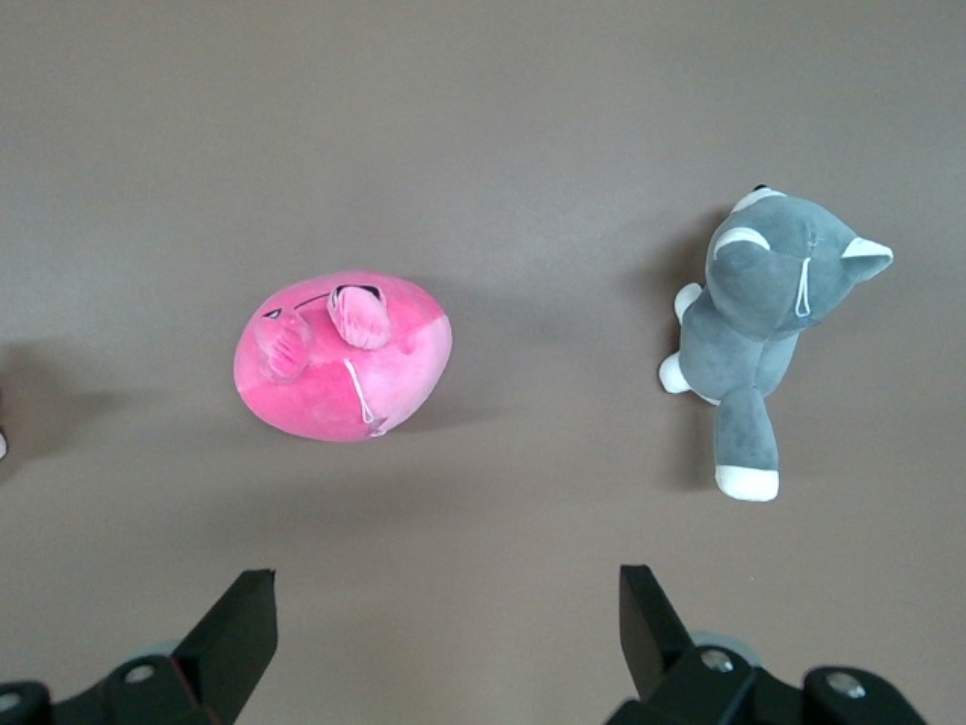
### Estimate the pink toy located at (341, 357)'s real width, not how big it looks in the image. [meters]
roughly 0.17 m

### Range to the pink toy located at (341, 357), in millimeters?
roughly 441 mm

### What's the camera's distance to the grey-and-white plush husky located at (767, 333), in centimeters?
roughly 49 cm

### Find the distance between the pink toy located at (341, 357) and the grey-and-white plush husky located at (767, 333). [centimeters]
roughly 35 cm

